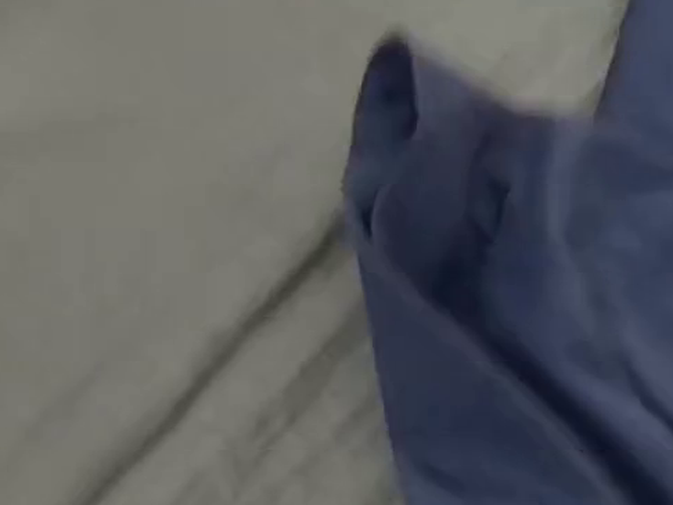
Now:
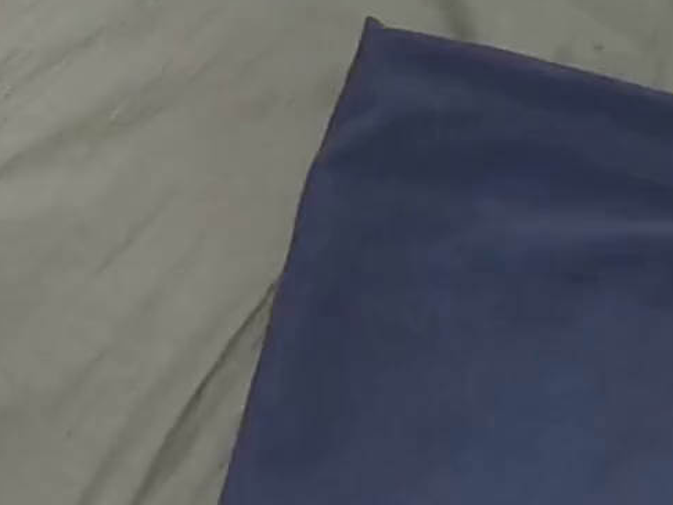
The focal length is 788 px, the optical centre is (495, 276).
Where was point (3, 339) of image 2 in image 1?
[118, 30]
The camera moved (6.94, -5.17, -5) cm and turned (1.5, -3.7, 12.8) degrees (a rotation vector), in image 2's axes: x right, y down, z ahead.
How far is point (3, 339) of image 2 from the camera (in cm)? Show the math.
Same point in image 1: (118, 30)
Lens distortion: too large to triangulate
Estimated depth ≈ 21.4 cm
